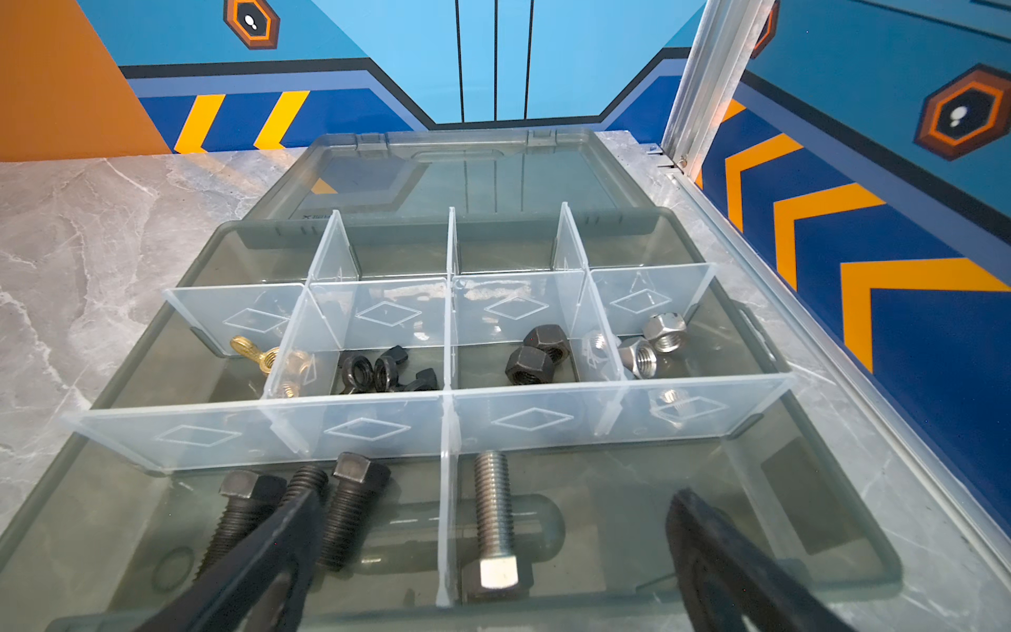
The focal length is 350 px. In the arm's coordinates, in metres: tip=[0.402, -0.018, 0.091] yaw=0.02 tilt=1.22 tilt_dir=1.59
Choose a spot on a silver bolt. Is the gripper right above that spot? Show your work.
Silver bolt: pixel (493, 515)
Spot straight below the gripper: (496, 557)
Gap right in the image ≈ -0.002 m
Gap up in the image ≈ 0.016 m
Image right, in the arm's axes = (cos(yaw), sin(yaw)) = (cos(0.02), sin(0.02)) = (1.000, 0.020)
Image up, in the arm's axes = (-sin(yaw), cos(yaw)) = (-0.020, 1.000)
Move = gap right × image right + gap up × image up = -0.002 × (1.000, 0.020) + 0.016 × (-0.020, 1.000) = (-0.002, 0.016) m
Target = tip + move = (0.402, -0.018) + (-0.002, 0.016) = (0.400, -0.002) m
Distance to move = √((-0.002)² + 0.016²) = 0.016 m
Lined up (within 0.02 m)? 0.016 < 0.02, so yes
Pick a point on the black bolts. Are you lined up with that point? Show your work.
Black bolts: pixel (350, 510)
Spot straight below the gripper: (496, 557)
Gap right in the image ≈ -0.063 m
Gap up in the image ≈ 0.017 m
Image right, in the arm's axes = (cos(yaw), sin(yaw)) = (cos(0.02), sin(0.02)) = (1.000, 0.020)
Image up, in the arm's axes = (-sin(yaw), cos(yaw)) = (-0.020, 1.000)
Move = gap right × image right + gap up × image up = -0.063 × (1.000, 0.020) + 0.017 × (-0.020, 1.000) = (-0.063, 0.016) m
Target = tip + move = (0.402, -0.018) + (-0.063, 0.016) = (0.339, -0.002) m
Distance to move = √((-0.063)² + 0.016²) = 0.065 m
Lined up (within 0.02 m)? 0.065 ≥ 0.02, so no
